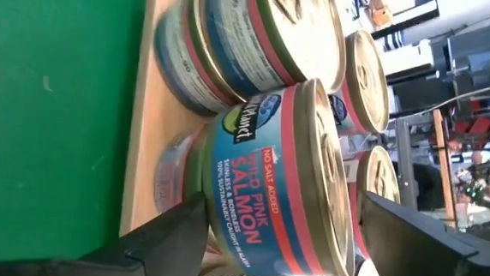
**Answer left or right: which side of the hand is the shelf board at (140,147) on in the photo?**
left

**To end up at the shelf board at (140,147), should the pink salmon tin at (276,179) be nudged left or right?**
left

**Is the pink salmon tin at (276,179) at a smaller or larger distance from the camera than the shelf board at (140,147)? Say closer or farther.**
closer

